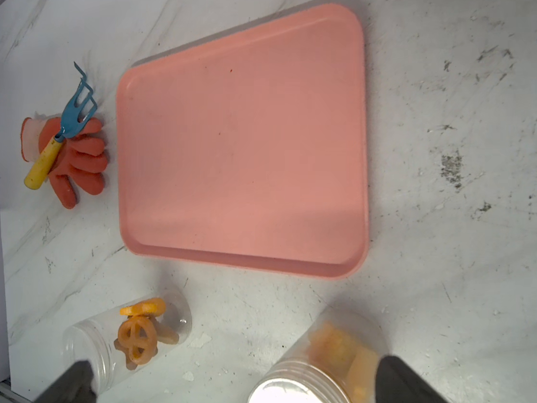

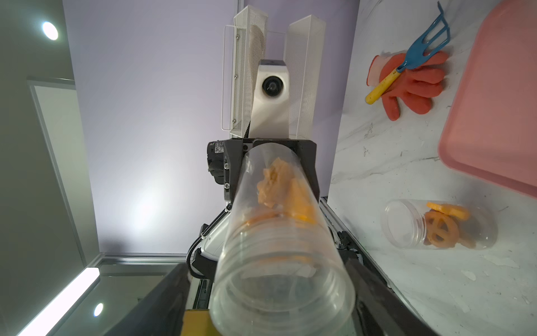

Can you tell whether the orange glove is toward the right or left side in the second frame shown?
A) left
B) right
B
